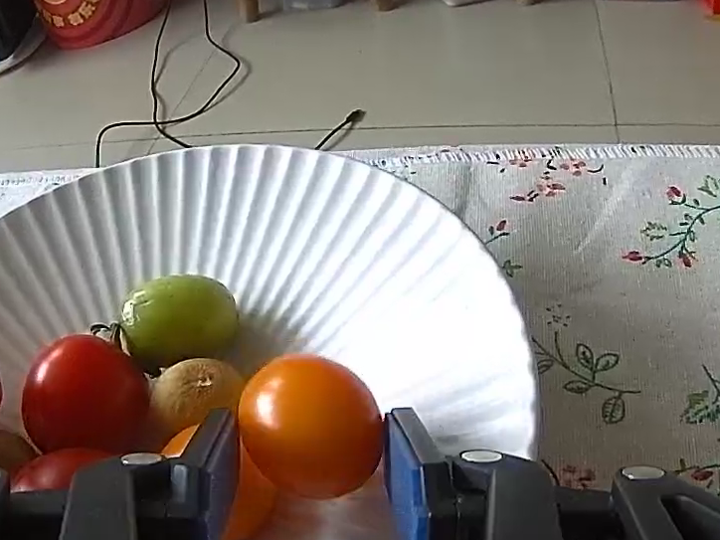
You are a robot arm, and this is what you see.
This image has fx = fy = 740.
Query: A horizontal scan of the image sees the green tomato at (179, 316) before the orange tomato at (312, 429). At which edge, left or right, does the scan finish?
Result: right
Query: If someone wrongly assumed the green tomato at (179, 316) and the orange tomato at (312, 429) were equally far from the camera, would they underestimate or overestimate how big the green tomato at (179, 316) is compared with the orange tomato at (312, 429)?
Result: underestimate
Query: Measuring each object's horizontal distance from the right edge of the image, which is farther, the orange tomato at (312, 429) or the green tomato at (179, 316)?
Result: the green tomato
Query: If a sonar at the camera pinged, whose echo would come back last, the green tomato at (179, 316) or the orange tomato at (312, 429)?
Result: the green tomato
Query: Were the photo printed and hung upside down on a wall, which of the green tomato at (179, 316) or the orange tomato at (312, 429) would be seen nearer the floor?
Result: the green tomato
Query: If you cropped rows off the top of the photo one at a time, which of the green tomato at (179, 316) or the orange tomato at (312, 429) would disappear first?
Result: the green tomato
